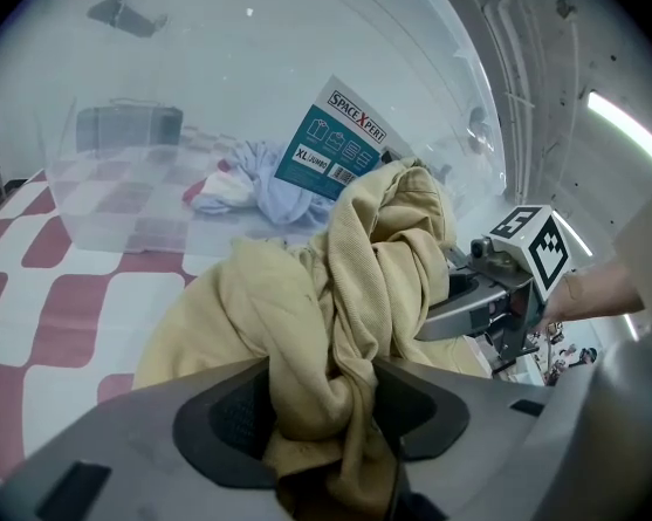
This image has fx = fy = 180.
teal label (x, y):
(334, 150)
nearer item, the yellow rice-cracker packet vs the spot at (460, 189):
Not in view.
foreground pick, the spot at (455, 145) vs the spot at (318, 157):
spot at (318, 157)
